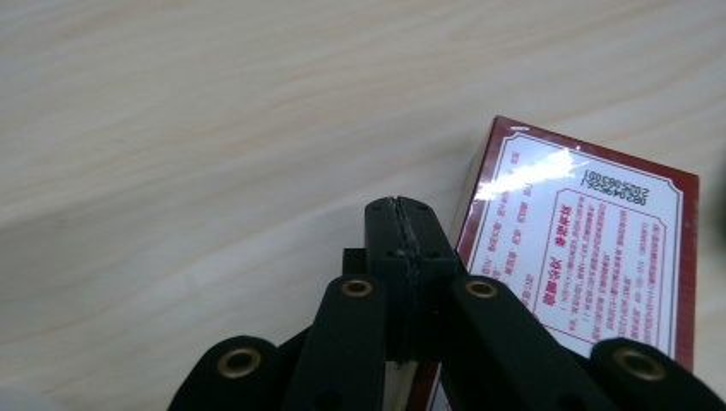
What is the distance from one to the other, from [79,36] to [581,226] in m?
0.211

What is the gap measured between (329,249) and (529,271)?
0.060 metres

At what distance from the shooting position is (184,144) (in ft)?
0.459

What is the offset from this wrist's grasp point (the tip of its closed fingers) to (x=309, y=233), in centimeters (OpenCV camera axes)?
(-2.8, 0.3, 1.1)

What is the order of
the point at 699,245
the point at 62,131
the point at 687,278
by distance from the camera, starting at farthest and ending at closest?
the point at 62,131, the point at 699,245, the point at 687,278

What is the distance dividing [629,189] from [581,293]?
0.112 feet

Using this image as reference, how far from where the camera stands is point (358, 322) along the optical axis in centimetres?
6.0

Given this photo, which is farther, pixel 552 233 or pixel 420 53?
pixel 420 53

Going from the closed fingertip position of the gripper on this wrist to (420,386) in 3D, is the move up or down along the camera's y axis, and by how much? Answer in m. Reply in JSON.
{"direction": "down", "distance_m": 0.031}

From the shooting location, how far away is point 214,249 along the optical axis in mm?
123

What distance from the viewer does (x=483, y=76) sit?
5.79 inches

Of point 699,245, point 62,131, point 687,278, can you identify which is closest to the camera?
point 687,278

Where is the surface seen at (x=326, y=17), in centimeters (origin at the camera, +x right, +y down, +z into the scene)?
(-1.5, -8.2, 16.3)

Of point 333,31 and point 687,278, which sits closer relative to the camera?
point 687,278

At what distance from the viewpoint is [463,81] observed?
0.146 meters

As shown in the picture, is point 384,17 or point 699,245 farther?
point 384,17

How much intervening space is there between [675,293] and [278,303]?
0.107 metres

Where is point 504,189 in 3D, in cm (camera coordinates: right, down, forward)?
(4.0, -0.4, 10.3)

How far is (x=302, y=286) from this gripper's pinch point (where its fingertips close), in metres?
0.035

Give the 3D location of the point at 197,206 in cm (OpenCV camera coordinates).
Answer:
(-5.7, 0.1, 12.9)

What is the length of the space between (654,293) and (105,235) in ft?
0.541

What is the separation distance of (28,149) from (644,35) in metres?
0.251

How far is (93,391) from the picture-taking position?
4.21 inches

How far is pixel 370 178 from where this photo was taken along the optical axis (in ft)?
0.429

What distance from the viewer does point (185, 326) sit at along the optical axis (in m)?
0.114

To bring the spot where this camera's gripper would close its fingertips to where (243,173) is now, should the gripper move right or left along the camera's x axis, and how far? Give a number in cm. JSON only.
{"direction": "left", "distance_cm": 5.3}

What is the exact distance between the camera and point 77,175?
13.6 cm
